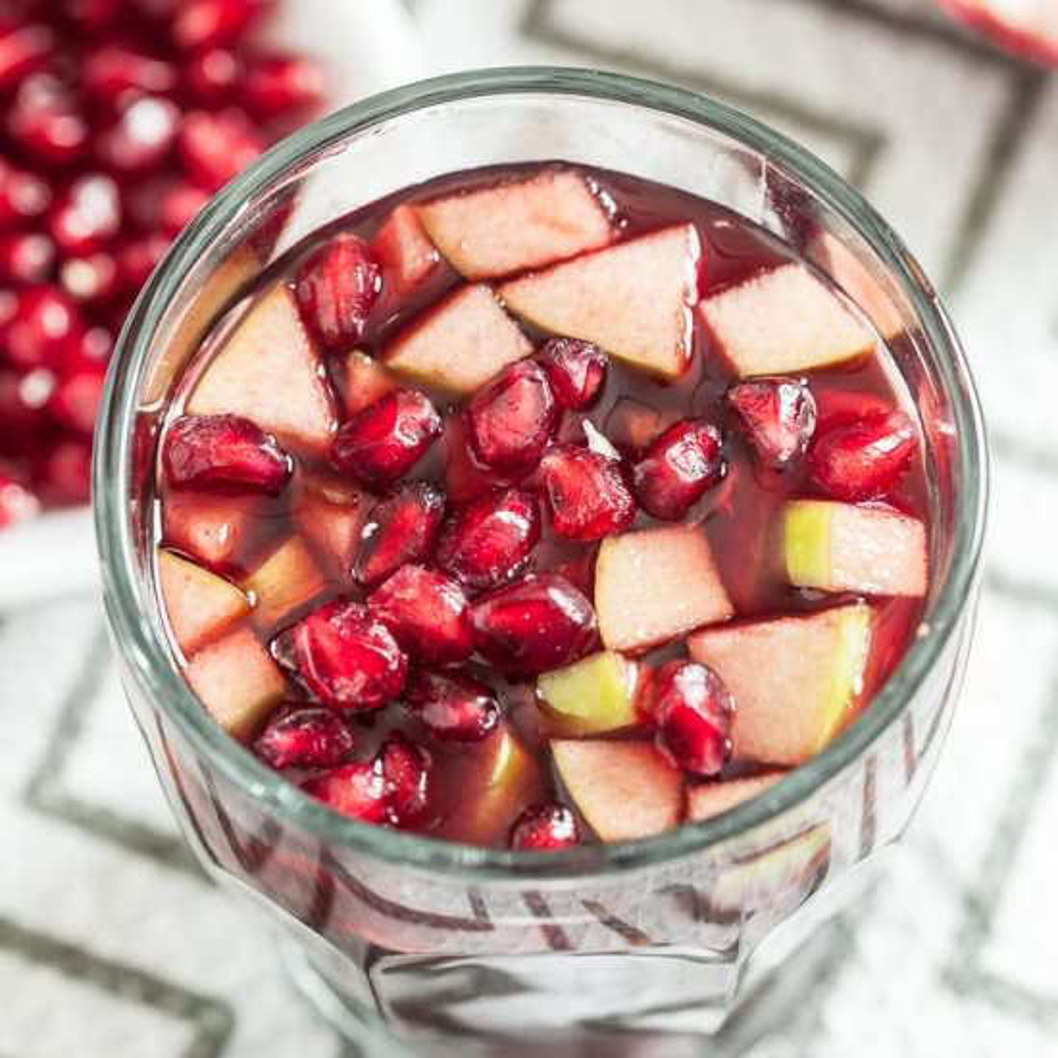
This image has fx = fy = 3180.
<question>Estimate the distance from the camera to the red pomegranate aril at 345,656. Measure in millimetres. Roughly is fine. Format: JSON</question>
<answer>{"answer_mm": 277}</answer>
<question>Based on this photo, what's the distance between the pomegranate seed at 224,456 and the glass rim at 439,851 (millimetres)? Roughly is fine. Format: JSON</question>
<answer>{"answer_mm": 48}</answer>
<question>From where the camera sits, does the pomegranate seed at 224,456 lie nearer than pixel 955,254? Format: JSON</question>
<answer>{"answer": true}</answer>
